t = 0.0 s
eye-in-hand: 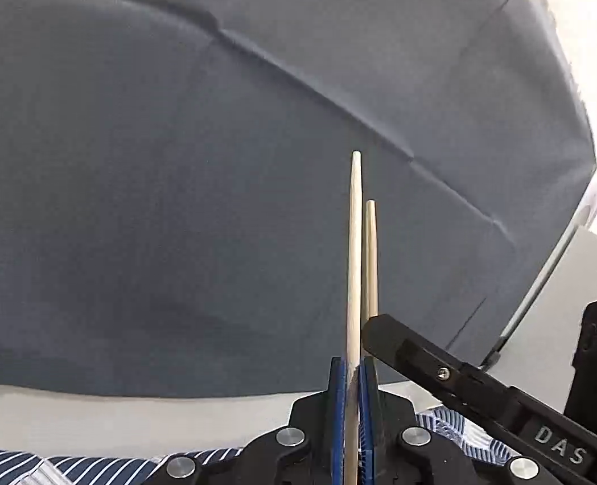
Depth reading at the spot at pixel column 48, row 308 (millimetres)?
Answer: 212 millimetres, roughly.
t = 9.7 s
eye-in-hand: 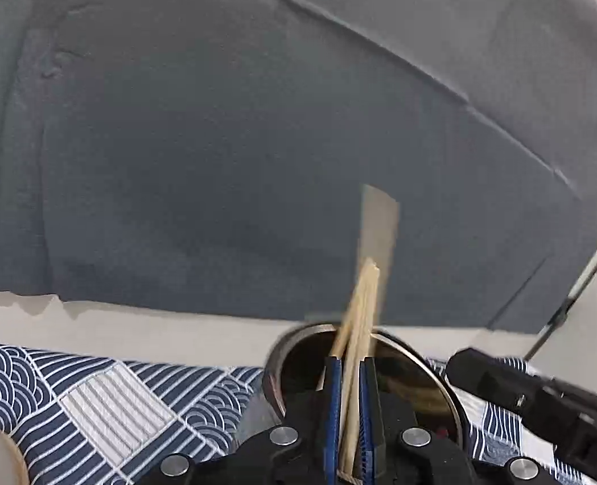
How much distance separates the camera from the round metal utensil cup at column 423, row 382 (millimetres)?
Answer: 174 millimetres or so.
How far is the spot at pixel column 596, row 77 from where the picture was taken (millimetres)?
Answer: That's 324 millimetres.
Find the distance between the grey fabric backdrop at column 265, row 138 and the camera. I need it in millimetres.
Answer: About 282 millimetres from the camera.
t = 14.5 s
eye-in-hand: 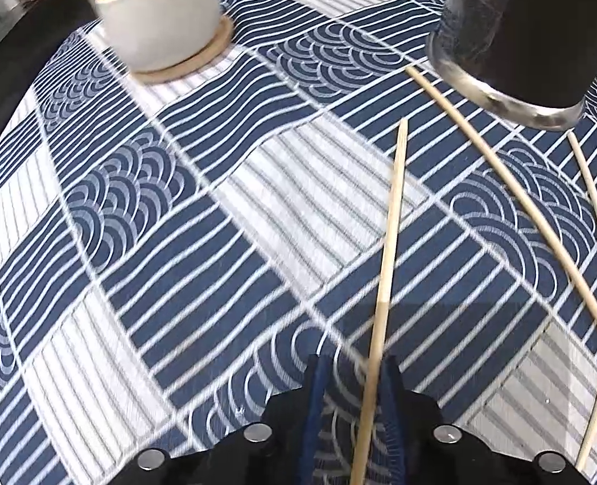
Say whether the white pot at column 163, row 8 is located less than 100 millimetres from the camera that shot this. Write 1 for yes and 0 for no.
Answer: 0
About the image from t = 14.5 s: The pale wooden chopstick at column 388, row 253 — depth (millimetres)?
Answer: Close to 141 millimetres.
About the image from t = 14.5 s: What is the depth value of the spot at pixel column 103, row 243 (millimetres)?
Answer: It's roughly 162 millimetres from the lens.
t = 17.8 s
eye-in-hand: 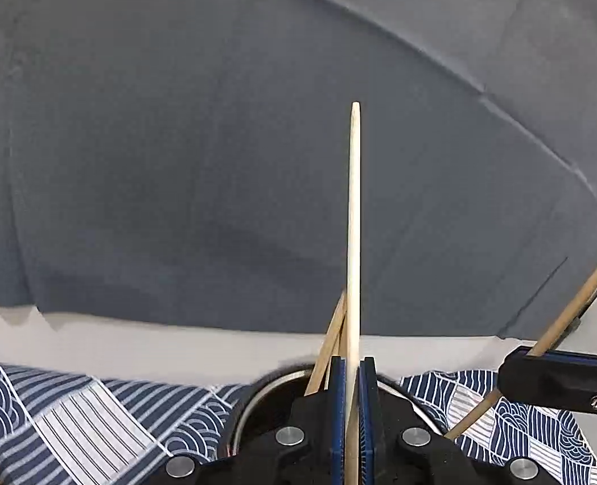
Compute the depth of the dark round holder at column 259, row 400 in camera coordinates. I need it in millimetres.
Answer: The dark round holder at column 259, row 400 sits about 125 millimetres away.
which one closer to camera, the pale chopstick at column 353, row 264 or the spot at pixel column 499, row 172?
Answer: That would be the pale chopstick at column 353, row 264.
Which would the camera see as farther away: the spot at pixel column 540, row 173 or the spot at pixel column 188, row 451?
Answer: I'd go with the spot at pixel column 540, row 173.
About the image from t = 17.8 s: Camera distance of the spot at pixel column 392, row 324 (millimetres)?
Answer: It's roughly 422 millimetres from the lens.
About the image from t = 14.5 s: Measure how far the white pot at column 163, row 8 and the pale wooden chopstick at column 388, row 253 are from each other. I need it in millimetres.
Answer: Roughly 188 millimetres.
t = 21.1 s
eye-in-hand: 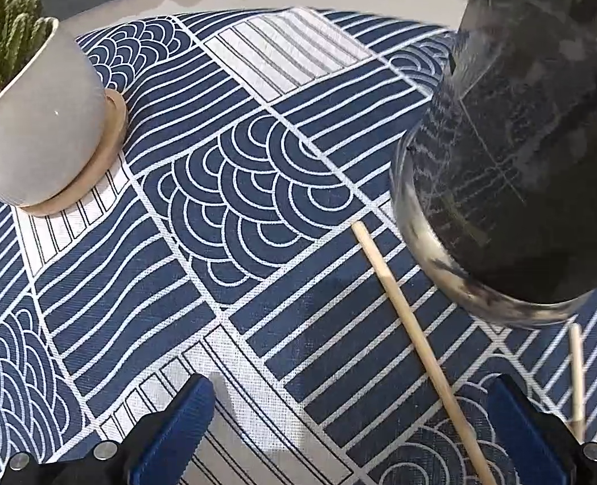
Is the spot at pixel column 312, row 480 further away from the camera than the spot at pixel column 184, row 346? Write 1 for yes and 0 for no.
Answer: 0
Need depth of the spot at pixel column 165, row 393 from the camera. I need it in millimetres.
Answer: It's about 117 millimetres away.
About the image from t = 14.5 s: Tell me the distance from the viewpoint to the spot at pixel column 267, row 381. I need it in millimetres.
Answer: The camera is 126 millimetres from the spot at pixel column 267, row 381.
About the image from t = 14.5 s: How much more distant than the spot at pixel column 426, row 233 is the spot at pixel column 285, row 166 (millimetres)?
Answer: 22 millimetres.
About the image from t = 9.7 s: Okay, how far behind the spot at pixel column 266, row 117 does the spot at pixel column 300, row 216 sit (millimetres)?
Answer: That's about 63 millimetres.
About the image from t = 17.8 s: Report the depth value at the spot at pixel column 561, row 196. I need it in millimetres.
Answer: Its depth is about 368 millimetres.
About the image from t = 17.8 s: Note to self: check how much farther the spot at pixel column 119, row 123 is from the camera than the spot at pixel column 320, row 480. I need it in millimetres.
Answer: That's about 149 millimetres.
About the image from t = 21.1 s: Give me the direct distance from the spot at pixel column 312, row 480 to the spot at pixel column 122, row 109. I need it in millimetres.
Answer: roughly 197 millimetres
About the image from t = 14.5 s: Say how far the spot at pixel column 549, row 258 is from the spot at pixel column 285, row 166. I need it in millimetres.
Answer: approx 133 millimetres
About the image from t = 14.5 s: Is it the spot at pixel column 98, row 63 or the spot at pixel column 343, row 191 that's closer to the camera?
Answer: the spot at pixel column 343, row 191
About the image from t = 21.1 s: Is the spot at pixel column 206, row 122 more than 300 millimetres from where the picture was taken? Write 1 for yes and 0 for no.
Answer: 0
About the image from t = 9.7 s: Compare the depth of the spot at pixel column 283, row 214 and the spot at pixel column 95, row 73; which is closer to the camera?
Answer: The closer one is the spot at pixel column 95, row 73.
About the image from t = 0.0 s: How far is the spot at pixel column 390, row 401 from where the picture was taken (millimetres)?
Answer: 89 millimetres or so.
